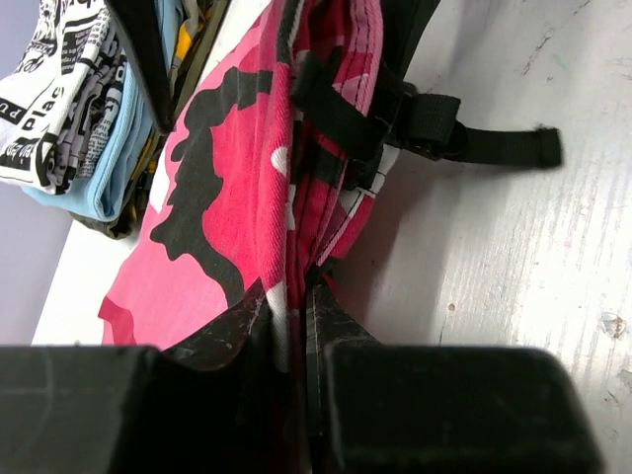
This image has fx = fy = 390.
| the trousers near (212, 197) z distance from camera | 0.199 m. |
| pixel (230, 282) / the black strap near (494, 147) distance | 0.118 m. |
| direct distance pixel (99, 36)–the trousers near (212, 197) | 0.221 m. |
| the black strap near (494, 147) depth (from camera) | 0.136 m. |
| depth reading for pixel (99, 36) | 0.313 m. |
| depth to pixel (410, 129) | 0.136 m. |
